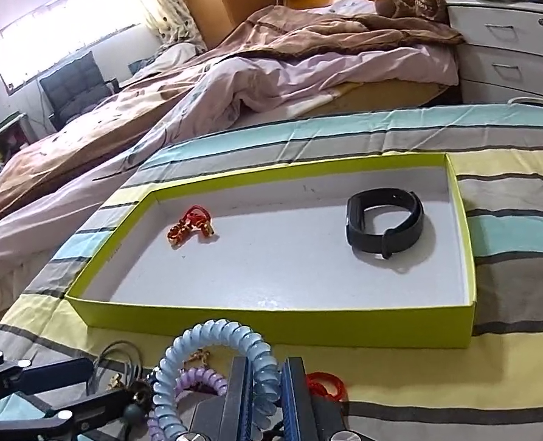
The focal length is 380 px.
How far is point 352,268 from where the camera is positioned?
0.234 m

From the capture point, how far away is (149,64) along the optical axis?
261.0 cm

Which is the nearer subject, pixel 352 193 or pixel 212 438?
pixel 212 438

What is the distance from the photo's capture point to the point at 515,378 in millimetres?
140

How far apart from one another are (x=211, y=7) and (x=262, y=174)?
249.5cm

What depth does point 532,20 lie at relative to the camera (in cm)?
79.2

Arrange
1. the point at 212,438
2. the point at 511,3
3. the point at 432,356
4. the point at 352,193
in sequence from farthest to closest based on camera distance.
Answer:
the point at 511,3, the point at 352,193, the point at 432,356, the point at 212,438

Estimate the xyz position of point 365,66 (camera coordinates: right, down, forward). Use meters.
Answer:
(0.269, -0.450, 0.995)

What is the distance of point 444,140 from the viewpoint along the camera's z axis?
339 millimetres

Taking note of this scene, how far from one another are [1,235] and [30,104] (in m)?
2.287

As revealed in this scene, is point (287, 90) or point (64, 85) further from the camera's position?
point (64, 85)

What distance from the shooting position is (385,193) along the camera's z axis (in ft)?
0.886

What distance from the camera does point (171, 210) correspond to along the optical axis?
0.367 m

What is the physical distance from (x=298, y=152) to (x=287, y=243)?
0.524 ft

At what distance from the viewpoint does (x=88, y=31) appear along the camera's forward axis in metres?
2.427

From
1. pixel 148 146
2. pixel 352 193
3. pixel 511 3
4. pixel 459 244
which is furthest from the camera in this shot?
pixel 511 3

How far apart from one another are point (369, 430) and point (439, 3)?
1325 millimetres

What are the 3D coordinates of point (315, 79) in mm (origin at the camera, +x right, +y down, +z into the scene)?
(122, -394, 985)

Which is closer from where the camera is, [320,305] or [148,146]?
[320,305]

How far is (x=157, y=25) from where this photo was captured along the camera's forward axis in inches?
101.85

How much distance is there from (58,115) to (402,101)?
2.295 m

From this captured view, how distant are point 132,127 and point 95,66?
1930 millimetres

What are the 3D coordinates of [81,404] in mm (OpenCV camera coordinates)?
(-101, 94, 161)
